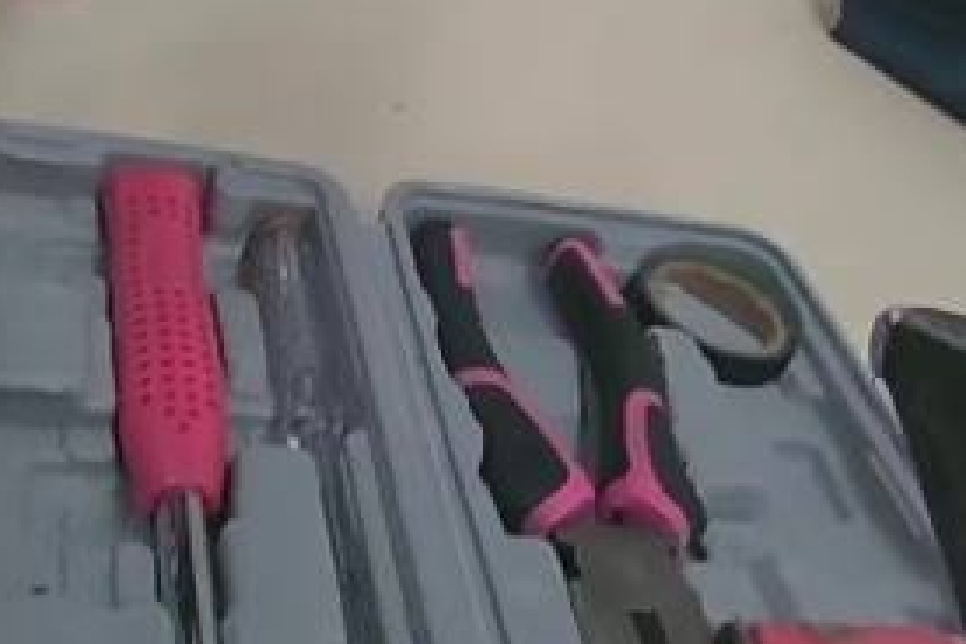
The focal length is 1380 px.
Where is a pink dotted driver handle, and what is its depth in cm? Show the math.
Pixel: (169, 386)
Edge pixels: (116, 347), (217, 339)
Apparent size = √((217 - 116)² + (347 - 339)²) = 101 px
Real size ≈ 2.0 cm
Depth = focal length · real size / apparent size = 1380 · 2.0 / 101 = 27.3 cm
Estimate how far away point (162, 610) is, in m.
0.228
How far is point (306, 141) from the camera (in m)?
0.385
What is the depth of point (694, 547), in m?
0.277
